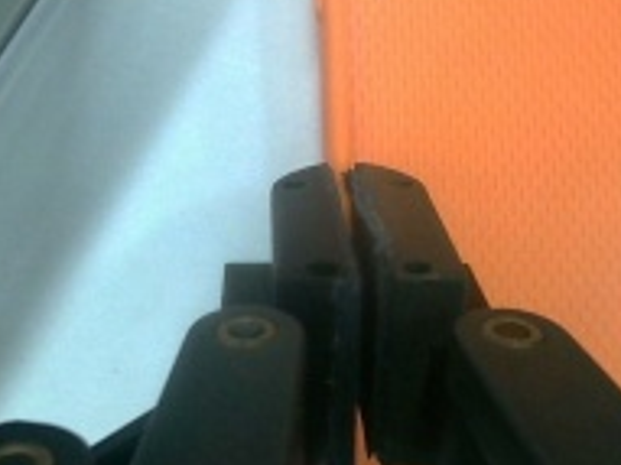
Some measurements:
How far apart are the surface at (369, 180) and the case at (577, 112) in real space, point to point, in metres? 0.035 m
Can you tell how far the case at (577, 112) is from the camera, in metres? 0.107 m
Which is further off, the surface at (251, 115) or the surface at (534, 365)? the surface at (251, 115)
